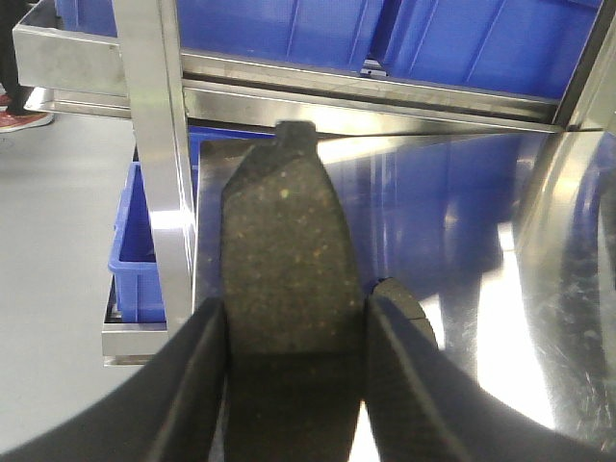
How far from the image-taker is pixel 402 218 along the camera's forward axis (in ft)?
1.663

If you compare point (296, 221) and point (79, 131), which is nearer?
point (296, 221)

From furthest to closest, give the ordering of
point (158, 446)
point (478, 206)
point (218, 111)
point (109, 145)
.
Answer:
point (109, 145)
point (218, 111)
point (478, 206)
point (158, 446)

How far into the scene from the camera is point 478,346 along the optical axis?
0.379 m

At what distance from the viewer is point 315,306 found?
0.358ft

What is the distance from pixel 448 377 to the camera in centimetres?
8.1

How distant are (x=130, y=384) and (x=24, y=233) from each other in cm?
181.8

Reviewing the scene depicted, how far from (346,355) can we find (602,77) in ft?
2.407

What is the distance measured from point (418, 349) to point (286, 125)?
0.216 feet

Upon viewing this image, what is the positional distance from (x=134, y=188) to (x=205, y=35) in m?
0.445

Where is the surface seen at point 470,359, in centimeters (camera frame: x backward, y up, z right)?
(-36.8, -11.5, 13.5)

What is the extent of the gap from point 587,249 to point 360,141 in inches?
11.56

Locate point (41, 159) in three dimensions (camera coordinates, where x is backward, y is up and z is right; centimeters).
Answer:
(-203.0, 22.0, -107.6)

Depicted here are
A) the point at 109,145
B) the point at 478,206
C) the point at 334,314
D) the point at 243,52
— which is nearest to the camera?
the point at 334,314

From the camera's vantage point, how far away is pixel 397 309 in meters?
0.112

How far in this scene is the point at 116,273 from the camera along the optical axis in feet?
2.735

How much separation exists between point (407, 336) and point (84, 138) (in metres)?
2.341

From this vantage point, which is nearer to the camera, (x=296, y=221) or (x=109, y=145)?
(x=296, y=221)

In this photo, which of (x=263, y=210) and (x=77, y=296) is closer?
(x=263, y=210)

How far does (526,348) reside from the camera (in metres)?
0.380

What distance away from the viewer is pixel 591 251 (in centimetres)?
48.2

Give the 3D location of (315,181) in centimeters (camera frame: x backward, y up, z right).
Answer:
(-11.1, 0.7, 0.5)

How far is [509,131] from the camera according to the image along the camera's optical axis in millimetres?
705
